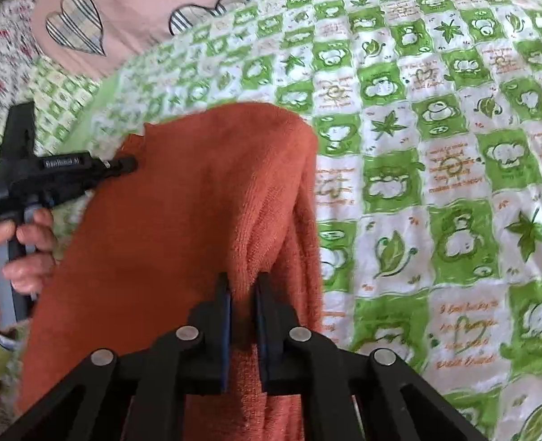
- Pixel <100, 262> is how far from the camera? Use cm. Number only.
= 16.1
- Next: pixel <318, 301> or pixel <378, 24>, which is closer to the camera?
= pixel <318, 301>
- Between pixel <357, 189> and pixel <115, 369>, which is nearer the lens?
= pixel <115, 369>
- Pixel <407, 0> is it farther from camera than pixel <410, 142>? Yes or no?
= yes
